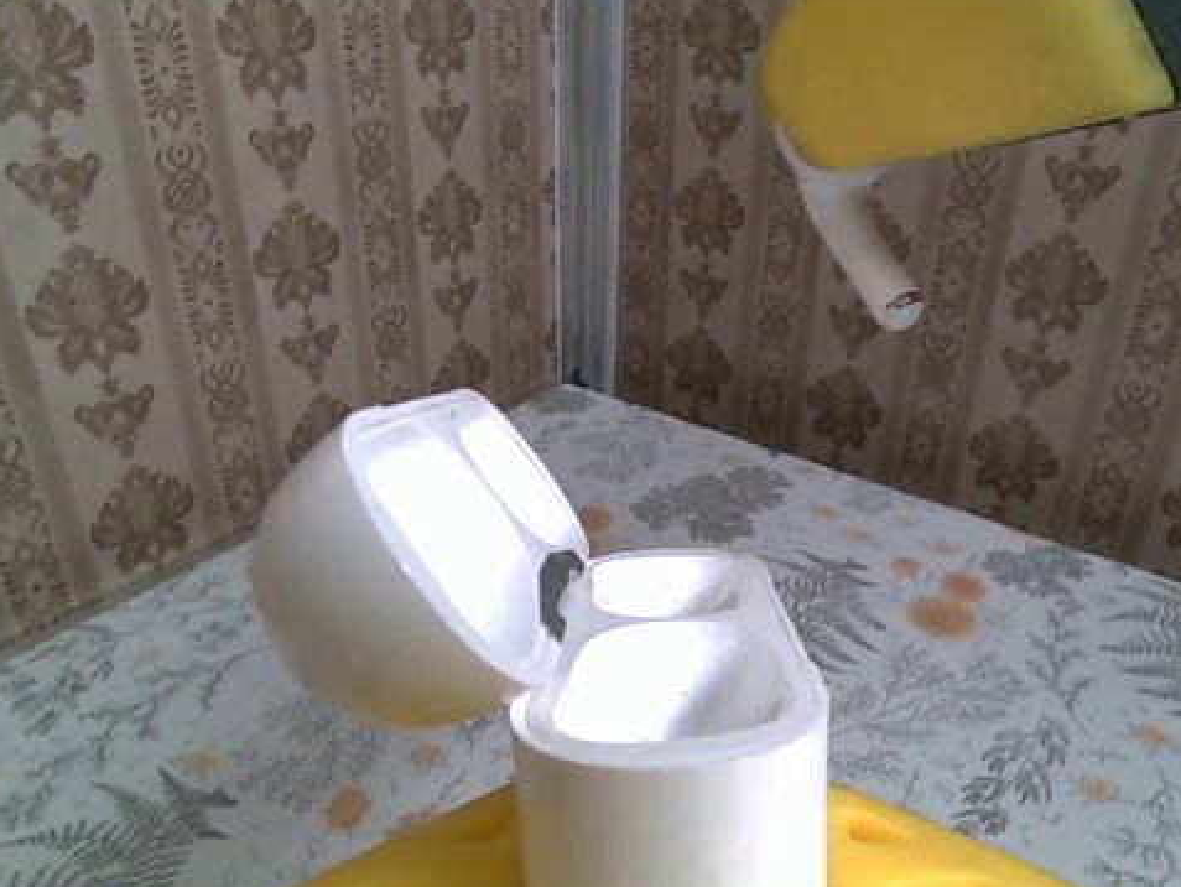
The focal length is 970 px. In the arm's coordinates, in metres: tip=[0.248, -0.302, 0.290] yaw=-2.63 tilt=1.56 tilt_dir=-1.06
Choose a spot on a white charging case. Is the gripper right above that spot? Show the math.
White charging case: pixel (662, 856)
Where the gripper would land: (675, 837)
Gap right in the image ~ -0.003 m
Gap up in the image ~ -0.027 m
Image right, in the arm's axes = (cos(yaw), sin(yaw)) = (cos(-2.63), sin(-2.63)) = (-0.872, -0.490)
Image up, in the arm's axes = (-sin(yaw), cos(yaw)) = (0.490, -0.872)
Move = gap right * image right + gap up * image up = -0.003 * (-0.872, -0.490) + (-0.027) * (0.490, -0.872) = (-0.011, 0.025) m
Target = tip + move = (0.248, -0.302) + (-0.011, 0.025) = (0.237, -0.277) m
Length of the move = sqrt((-0.011)**2 + 0.025**2) = 0.027 m
Lined up (within 0.02 m)? 0.027 >= 0.02, so no
